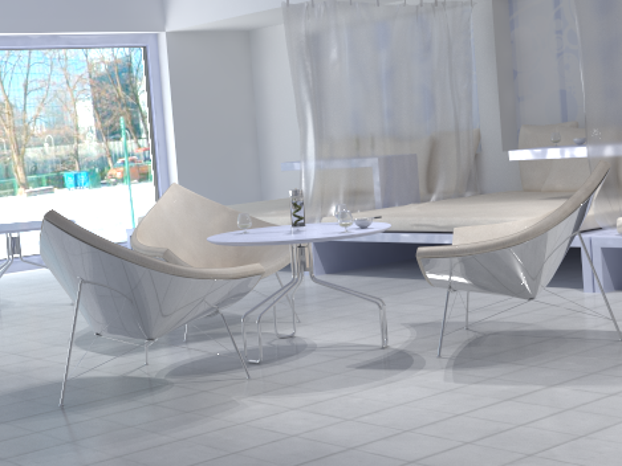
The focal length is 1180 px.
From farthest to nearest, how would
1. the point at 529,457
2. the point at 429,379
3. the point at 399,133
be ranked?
the point at 399,133
the point at 429,379
the point at 529,457

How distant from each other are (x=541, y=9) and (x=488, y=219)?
2836 millimetres

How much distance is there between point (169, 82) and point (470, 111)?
2.96 metres

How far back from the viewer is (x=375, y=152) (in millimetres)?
8445

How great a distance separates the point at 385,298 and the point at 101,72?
21.1ft

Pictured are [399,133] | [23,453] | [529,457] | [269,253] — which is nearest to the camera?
[529,457]

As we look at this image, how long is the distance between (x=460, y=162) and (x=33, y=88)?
188 inches

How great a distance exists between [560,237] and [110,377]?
1944mm

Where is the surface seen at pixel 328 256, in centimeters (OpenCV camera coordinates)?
(11, 16, 808)

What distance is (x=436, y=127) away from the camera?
29.3 ft

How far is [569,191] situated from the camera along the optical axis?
8546 mm

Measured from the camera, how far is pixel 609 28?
6.53 m

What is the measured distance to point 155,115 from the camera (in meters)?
10.7

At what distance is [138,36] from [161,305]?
21.4 ft

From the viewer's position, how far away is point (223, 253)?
633 centimetres

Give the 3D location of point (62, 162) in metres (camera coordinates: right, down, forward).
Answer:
(-2.55, -0.73, 11.93)

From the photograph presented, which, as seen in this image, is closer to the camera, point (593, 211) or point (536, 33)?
point (593, 211)

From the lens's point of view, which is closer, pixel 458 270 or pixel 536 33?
pixel 458 270

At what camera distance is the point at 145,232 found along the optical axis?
241 inches

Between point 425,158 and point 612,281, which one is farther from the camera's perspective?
point 425,158

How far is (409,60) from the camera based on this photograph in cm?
868

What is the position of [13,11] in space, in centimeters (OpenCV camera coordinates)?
(-247, -185, 957)

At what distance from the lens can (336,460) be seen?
3.52 meters
